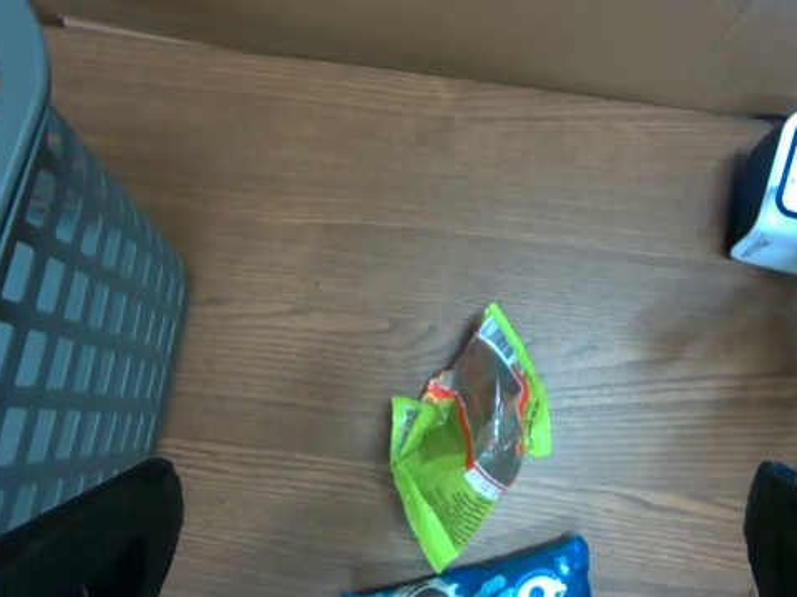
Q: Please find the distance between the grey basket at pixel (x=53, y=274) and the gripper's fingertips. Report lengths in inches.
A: 10.9 inches
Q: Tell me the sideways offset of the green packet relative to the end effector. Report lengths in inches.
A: right: 0.3 inches
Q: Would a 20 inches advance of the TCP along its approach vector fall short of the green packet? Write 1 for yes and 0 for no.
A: 0
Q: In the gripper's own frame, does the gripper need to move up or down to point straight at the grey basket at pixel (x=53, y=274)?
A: down
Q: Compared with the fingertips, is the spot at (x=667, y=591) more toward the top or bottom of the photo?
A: bottom
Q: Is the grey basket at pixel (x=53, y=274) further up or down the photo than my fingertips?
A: up
